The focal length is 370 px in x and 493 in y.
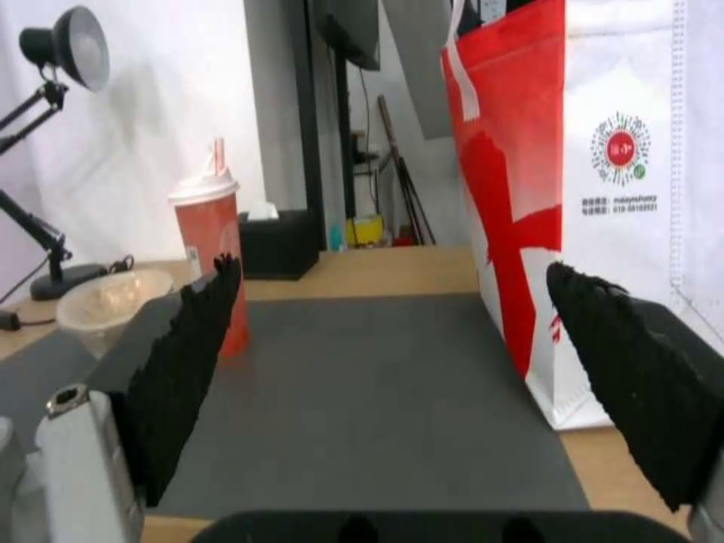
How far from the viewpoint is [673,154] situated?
298 mm

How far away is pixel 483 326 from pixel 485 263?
0.130 meters

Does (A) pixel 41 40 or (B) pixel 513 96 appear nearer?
(B) pixel 513 96

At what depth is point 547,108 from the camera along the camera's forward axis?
315 millimetres

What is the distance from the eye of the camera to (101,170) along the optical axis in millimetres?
1023

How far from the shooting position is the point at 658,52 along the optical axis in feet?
0.962

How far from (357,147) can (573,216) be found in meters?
2.121

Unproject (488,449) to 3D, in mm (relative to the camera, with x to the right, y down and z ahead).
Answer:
(117, 125, 340)

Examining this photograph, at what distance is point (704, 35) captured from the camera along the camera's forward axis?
287mm

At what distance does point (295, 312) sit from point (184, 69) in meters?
0.625

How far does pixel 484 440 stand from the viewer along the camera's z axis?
34.9cm

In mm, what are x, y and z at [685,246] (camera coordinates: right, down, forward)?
(271, -15, 304)

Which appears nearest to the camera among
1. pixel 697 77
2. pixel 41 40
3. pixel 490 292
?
pixel 697 77

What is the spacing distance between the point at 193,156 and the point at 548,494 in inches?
38.40

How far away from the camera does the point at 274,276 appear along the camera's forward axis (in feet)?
2.604

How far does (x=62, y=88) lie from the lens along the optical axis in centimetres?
80.0

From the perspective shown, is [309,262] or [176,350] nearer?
[176,350]

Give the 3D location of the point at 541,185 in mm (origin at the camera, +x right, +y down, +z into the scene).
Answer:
(159, -57, 326)

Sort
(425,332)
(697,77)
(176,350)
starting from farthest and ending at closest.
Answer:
(425,332) > (697,77) > (176,350)

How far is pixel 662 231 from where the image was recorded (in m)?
0.305

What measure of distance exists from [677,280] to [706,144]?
85 mm

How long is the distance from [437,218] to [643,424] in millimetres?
3386

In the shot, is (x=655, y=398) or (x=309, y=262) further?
(x=309, y=262)
